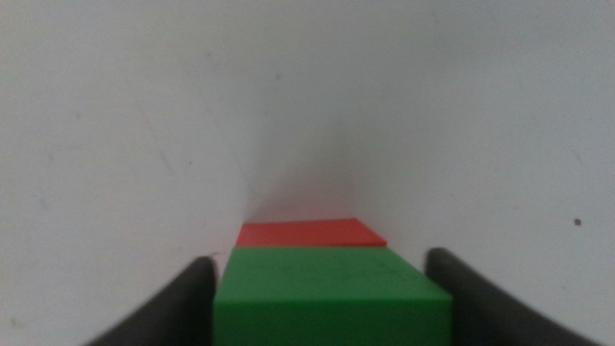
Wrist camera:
- How far ahead of the fingertips, in the direction they point, is the red cube at (307,234) in cm? Roughly is fine. Leave out the unit.
= 5
- Quick one: fingertip distance to the green cube at (327,294) in cm? Roughly is fine. Leave out the unit.
= 2
